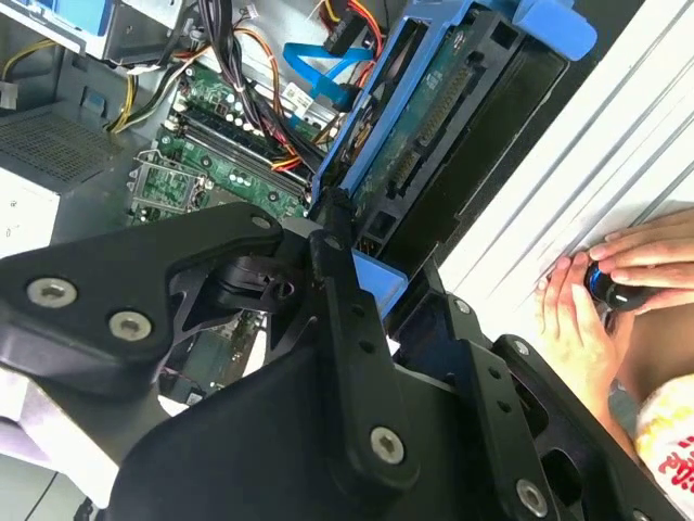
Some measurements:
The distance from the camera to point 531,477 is 70 millimeters.
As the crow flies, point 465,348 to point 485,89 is 62 millimeters.
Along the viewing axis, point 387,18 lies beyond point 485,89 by 267 millimeters.
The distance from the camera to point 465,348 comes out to 98 millimeters.
